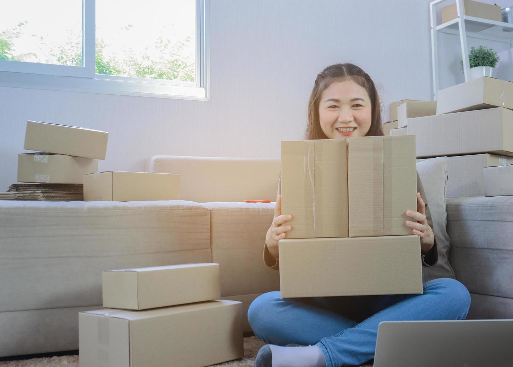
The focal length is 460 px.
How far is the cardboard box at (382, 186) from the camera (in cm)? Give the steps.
Opposite edges: (382, 135), (382, 236)
True size ≈ 21.5 cm
Apparent size = 236 - 135 = 101 px
Distance from the camera = focal length * true size / apparent size = 460 * 21.5 / 101 = 97.9 cm
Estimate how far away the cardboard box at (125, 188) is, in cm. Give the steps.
Opposite edges: (83, 186), (179, 186)
True size ≈ 34.3 cm
Apparent size = 179 - 83 = 96 px
Distance from the camera = focal length * true size / apparent size = 460 * 34.3 / 96 = 164.4 cm
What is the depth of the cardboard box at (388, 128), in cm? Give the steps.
Opposite edges: (382, 127), (398, 127)
True size ≈ 9.9 cm
Apparent size = 398 - 382 = 16 px
Distance from the camera = focal length * true size / apparent size = 460 * 9.9 / 16 = 284.6 cm
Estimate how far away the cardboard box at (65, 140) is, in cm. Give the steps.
Opposite edges: (25, 135), (107, 146)
True size ≈ 31.7 cm
Apparent size = sqrt((107 - 25)^2 + (146 - 135)^2) = 83 px
Distance from the camera = focal length * true size / apparent size = 460 * 31.7 / 83 = 175.7 cm
